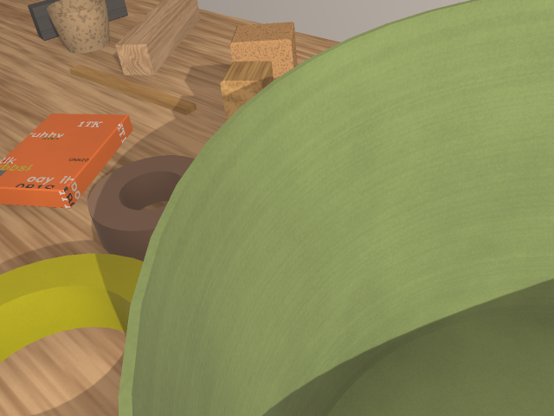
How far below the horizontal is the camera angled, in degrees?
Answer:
37°
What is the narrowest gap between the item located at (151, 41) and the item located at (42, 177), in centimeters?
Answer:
8.3 cm
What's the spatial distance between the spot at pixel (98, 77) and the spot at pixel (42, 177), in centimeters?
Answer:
14.6 cm
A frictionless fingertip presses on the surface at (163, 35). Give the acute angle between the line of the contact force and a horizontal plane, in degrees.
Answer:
0°
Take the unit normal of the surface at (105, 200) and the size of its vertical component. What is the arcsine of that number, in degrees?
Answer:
90°
